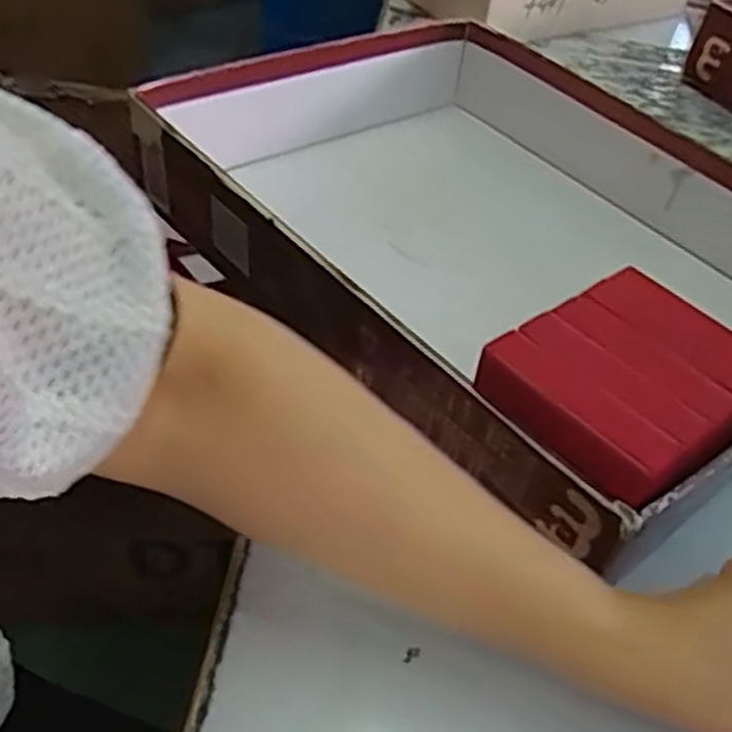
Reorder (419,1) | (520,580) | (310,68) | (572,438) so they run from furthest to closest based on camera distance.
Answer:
(419,1) → (310,68) → (572,438) → (520,580)

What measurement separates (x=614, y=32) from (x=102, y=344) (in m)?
0.785

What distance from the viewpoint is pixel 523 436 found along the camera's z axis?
33.0cm

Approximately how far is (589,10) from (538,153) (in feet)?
1.029

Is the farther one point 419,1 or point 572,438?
point 419,1

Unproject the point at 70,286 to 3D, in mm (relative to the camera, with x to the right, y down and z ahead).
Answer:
(-83, -22, 234)

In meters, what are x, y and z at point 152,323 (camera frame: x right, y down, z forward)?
(-0.063, -0.012, 0.245)

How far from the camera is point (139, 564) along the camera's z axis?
961 millimetres

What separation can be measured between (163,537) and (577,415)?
73.0 cm

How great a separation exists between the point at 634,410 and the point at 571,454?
3.2 centimetres

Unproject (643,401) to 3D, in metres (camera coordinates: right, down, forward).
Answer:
(0.114, 0.015, 0.320)

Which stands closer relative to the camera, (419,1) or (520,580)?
(520,580)

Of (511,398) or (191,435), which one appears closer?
(191,435)

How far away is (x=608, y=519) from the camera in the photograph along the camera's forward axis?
1.020 ft

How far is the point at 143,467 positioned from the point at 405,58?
1.393 feet

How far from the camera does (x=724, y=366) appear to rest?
33.6 centimetres

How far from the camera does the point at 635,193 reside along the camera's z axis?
589mm

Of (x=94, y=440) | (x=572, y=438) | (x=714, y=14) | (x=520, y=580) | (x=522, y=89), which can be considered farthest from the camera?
(x=714, y=14)

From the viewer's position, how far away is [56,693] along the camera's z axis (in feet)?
1.599

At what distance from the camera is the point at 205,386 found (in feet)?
0.926

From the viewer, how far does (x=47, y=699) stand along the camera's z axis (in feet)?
1.584

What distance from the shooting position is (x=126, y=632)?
97.5 centimetres

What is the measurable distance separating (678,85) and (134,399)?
718 mm
